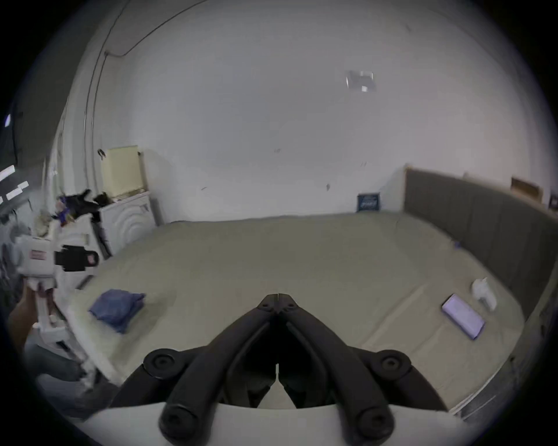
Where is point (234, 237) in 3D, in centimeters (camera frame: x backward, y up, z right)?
(-89.0, -8.0, -24.6)

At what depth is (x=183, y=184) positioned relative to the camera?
4.175ft

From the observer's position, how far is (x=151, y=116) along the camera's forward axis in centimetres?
107.9

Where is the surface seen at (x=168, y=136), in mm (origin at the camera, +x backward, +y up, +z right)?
(-1139, 789, -1001)

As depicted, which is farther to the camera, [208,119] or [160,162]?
[160,162]

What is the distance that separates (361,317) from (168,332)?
0.506m

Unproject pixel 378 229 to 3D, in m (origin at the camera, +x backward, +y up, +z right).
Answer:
(-0.763, -0.033, 0.521)

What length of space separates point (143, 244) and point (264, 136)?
1143 mm

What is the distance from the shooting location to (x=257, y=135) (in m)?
1.057

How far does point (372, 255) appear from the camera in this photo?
1.881 feet

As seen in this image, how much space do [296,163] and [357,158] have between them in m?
0.430

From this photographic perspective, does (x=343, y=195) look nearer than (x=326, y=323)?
No

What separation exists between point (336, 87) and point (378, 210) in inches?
37.27

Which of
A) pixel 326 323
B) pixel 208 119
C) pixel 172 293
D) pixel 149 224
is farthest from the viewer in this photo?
pixel 149 224

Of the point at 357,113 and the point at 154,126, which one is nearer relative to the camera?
the point at 357,113

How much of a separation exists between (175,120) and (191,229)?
0.987 m

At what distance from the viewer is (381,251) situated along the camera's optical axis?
582mm

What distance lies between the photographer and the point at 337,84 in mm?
834

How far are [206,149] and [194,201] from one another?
1.476ft

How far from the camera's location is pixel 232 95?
0.966 m

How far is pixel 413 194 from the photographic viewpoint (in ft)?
2.737

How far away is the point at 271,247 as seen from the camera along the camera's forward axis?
74.5 cm

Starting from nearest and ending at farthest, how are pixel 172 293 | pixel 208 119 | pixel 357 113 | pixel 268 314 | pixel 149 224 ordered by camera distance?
pixel 268 314
pixel 172 293
pixel 357 113
pixel 208 119
pixel 149 224
